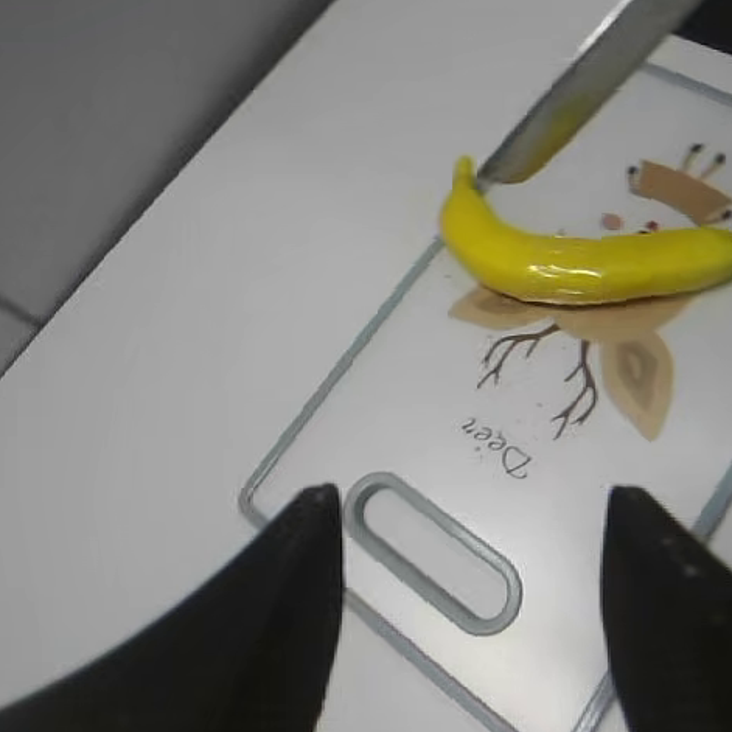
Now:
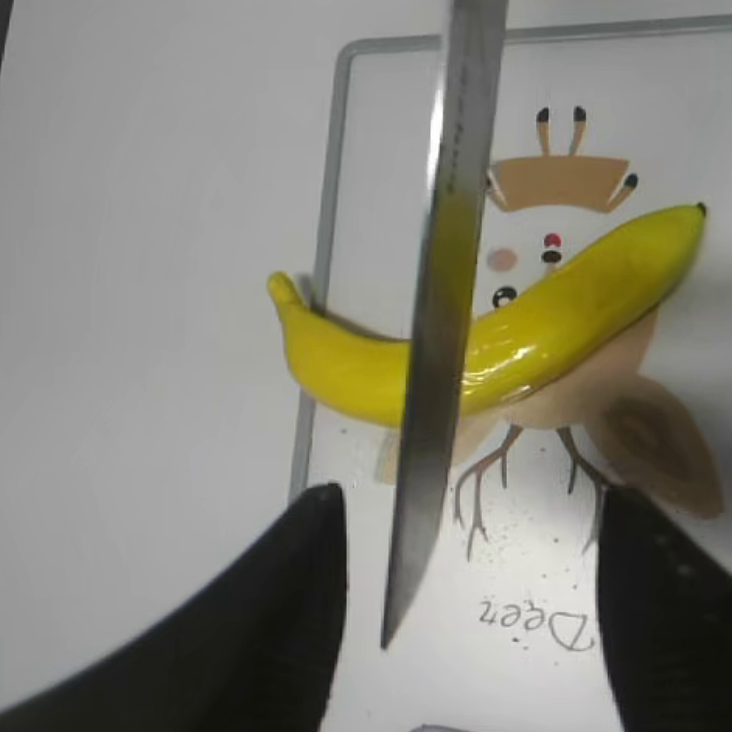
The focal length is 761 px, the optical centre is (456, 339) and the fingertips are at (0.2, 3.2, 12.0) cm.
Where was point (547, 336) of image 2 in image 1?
[610, 269]
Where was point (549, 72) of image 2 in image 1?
[718, 124]
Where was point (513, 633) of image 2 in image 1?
[478, 444]
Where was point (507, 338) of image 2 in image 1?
[581, 255]
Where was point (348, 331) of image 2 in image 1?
[490, 211]
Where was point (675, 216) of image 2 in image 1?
out of view
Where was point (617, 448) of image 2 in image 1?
[613, 369]
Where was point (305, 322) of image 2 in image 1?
[466, 193]
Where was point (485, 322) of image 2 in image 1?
[572, 240]
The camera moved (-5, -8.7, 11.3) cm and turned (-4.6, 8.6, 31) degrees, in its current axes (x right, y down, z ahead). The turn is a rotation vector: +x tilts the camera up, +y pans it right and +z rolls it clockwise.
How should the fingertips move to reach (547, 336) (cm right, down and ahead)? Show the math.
Match in image 1: (610, 269)
Lens distortion: small
With the camera's turn undone = (610, 269) rotated by (4.6, -8.6, -31) degrees = (427, 172)
Shift in y = 172 - 336 = -164 px
Pixels from centre = 172 - 339 = -167 px
Depth = (focal length · move down - pixels from centre · move ahead) / shift = (761 · (-8.7) - (-167) · 11.3) / (-164) = (-6620.7 - (-1887.1)) / (-164) = -4733.6 / (-164) = 28.9 cm
Right of the camera = (x - centre x) · depth / focal length = (547 - 456) · 28.9 / 761 = 3.5 cm
Down from the camera = (y - centre y) · depth / focal length = (336 - 339) · 28.9 / 761 = -0.1 cm
From the fingertips = (right, down, depth) - fingertips = (3.5, -0.1, 28.9) - (0.2, 3.2, 12.0) = (3.3, -3.3, 16.9) cm
Would the fingertips close on that exact spot? no
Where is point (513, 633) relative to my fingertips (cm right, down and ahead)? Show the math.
Match in image 1: (478, 444)
Lens distortion: small
With the camera's turn undone = (478, 444) rotated by (4.6, -8.6, -31) degrees = (404, 389)
Shift in y = 389 - 633 = -244 px
Pixels from centre = 389 - 339 = 50 px
Depth = (focal length · move down - pixels from centre · move ahead) / shift = (761 · (-8.7) - 50 · 11.3) / (-244) = (-6620.7 - 565) / (-244) = -7185.7 / (-244) = 29.4 cm
Right of the camera = (x - centre x) · depth / focal length = (513 - 456) · 29.4 / 761 = 2.2 cm
Down from the camera = (y - centre y) · depth / focal length = (633 - 339) · 29.4 / 761 = 11.4 cm
From the fingertips = (right, down, depth) - fingertips = (2.2, 11.4, 29.4) - (0.2, 3.2, 12.0) = (2.0, 8.2, 17.4) cm
Would the fingertips close on that exact spot? no
